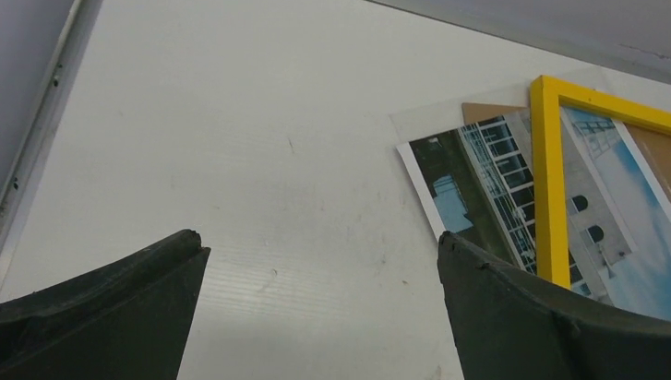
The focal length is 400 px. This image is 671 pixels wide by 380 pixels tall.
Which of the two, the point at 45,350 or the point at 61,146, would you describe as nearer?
the point at 45,350

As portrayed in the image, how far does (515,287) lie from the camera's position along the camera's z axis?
0.296 ft

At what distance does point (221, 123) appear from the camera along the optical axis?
358mm

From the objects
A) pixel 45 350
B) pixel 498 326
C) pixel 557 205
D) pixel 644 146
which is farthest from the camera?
pixel 644 146

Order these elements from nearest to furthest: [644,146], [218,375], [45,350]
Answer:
1. [45,350]
2. [218,375]
3. [644,146]

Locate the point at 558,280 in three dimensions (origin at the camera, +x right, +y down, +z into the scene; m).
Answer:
(0.205, 0.084, 0.365)

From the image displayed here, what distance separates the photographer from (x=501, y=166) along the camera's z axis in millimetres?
414

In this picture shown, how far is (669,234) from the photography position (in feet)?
1.46

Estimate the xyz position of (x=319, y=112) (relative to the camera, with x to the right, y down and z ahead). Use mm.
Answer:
(-15, -74, 385)

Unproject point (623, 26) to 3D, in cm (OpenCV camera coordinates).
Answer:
(35.3, -20.1, 48.9)

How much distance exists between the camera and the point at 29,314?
7.0cm

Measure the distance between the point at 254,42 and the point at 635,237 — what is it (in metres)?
0.45

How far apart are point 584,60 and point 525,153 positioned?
18.4cm

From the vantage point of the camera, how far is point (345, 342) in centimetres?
32.6

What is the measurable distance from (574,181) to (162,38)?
1.466 feet

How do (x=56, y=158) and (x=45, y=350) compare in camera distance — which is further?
(x=56, y=158)

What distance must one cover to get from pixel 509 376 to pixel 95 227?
0.32 meters

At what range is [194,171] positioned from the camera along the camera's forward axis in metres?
0.34

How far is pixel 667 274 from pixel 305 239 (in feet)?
1.30

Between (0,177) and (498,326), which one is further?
(0,177)

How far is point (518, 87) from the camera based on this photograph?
458mm

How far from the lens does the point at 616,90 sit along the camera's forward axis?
49.8 cm

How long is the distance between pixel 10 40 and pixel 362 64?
30.5cm
